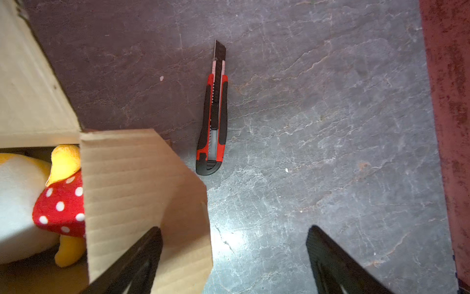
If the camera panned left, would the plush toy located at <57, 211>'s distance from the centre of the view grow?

no

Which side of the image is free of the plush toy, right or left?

right

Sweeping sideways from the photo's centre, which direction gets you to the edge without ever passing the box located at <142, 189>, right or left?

right

